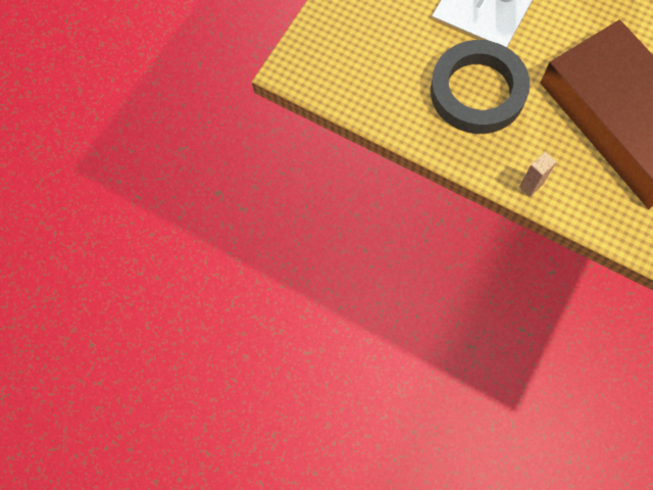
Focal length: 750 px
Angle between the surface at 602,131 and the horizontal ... 89 deg
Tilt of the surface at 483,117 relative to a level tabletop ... 0 deg
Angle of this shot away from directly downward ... 19 deg
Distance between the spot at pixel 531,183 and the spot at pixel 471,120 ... 0.101 meters
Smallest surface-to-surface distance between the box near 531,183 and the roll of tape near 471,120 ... 0.067 meters
